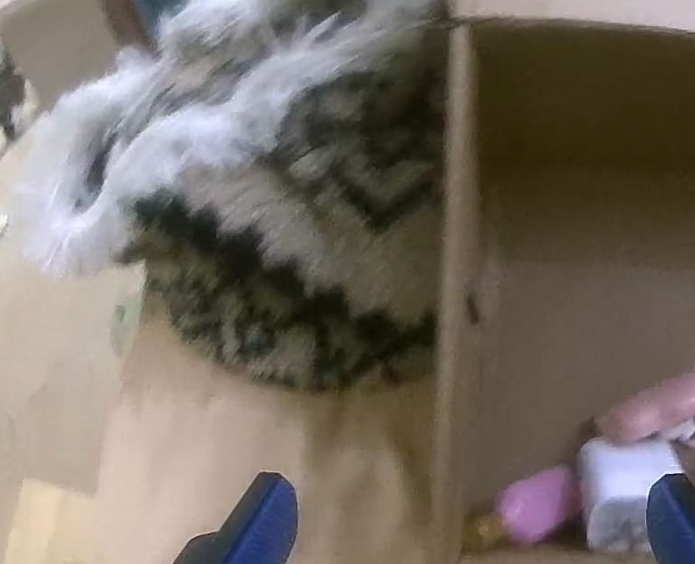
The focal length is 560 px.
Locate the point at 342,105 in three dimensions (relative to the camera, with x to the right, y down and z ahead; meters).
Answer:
(-0.005, -0.078, 0.243)

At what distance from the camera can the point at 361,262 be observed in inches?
9.43

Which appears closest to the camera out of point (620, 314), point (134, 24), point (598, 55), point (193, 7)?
point (598, 55)

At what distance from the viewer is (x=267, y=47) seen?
0.27m

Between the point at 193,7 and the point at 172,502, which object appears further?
the point at 193,7

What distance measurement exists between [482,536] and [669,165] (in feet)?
0.63

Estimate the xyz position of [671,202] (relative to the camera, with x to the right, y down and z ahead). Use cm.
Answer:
(15.4, -4.2, 23.6)

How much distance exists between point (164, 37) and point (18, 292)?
1050mm

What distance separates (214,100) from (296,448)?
0.597ft

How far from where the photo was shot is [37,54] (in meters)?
0.73

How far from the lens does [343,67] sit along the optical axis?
9.50 inches

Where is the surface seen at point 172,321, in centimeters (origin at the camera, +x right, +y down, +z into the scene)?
(-10.0, 2.1, 30.6)

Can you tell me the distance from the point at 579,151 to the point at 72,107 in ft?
1.00

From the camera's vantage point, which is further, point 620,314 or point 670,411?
point 620,314

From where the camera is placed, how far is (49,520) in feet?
2.10

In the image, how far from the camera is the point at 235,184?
0.26m

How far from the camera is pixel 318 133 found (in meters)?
0.24

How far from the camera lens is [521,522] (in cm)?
18.4

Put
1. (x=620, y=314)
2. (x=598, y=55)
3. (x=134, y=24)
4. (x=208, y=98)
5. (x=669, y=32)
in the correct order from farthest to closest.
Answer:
(x=134, y=24) > (x=208, y=98) > (x=620, y=314) > (x=598, y=55) > (x=669, y=32)

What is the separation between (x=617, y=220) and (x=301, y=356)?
166 mm

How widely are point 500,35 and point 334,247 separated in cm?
11.2

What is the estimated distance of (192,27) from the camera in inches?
12.68

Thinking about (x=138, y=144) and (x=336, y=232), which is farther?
(x=138, y=144)
